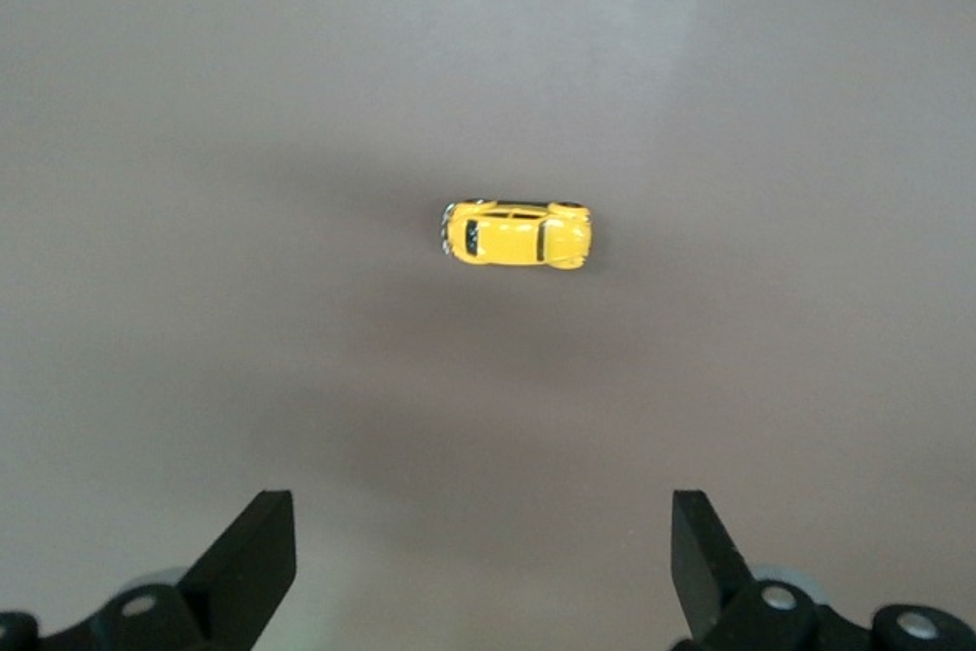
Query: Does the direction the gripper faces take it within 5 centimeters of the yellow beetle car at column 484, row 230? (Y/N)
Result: N
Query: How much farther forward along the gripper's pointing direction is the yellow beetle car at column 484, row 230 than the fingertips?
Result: That'd be 29.2 centimeters.
